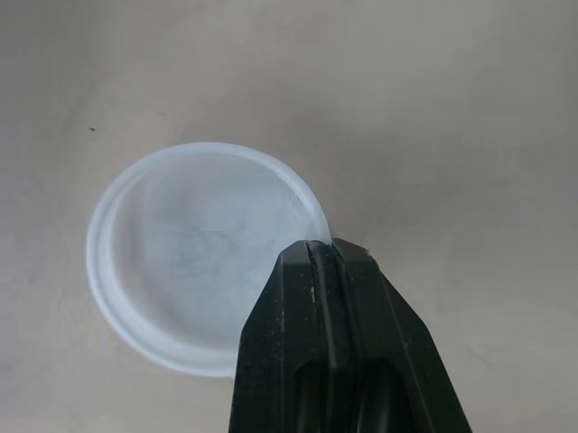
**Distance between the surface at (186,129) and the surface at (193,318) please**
About 55 mm apart.

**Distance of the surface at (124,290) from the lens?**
Maybe 101 mm.

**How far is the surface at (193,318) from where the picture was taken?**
That's 106 mm.

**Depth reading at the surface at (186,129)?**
Roughly 96 mm from the viewpoint.

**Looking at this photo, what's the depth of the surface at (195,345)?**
That's 105 mm.

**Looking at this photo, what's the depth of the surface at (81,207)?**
It's roughly 100 mm from the lens.

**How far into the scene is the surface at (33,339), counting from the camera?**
Maybe 105 mm.

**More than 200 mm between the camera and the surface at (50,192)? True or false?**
False.

